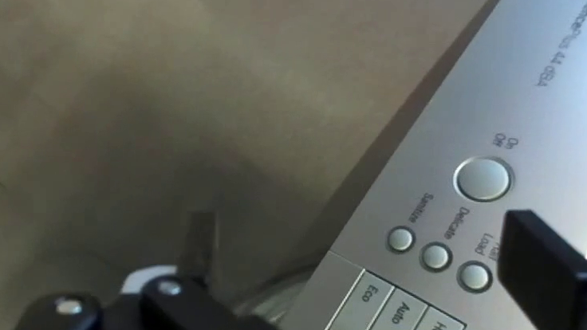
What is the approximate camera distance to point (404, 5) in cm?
35.0

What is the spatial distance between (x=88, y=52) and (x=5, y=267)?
197mm

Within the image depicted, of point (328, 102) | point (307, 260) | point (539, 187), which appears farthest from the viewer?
point (328, 102)

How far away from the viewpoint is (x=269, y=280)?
11.43 inches

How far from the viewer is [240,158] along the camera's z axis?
0.342 m

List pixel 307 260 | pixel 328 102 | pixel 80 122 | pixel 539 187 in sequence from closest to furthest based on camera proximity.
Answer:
pixel 539 187
pixel 307 260
pixel 328 102
pixel 80 122

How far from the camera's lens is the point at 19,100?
1.632 ft

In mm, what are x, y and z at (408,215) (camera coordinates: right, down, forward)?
(50, 22, 260)

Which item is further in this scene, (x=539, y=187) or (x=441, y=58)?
(x=441, y=58)

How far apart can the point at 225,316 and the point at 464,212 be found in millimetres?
171

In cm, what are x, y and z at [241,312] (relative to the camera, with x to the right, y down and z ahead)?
(-2.6, 7.2, 28.7)

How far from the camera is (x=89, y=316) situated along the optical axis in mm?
105

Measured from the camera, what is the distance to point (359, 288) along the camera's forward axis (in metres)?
0.249

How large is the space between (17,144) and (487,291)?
1.255ft

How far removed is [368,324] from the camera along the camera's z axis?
23.9cm

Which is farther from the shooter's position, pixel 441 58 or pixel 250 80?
pixel 250 80

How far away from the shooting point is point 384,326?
236 millimetres

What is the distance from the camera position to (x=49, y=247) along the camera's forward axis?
37.6 cm

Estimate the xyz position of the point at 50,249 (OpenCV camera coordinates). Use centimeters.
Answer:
(-15.9, 5.6, 37.3)

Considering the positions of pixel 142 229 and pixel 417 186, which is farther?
pixel 142 229

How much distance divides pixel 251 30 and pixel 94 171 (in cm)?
14.7

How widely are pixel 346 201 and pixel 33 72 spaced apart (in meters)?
0.350

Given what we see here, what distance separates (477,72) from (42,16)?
0.449 metres
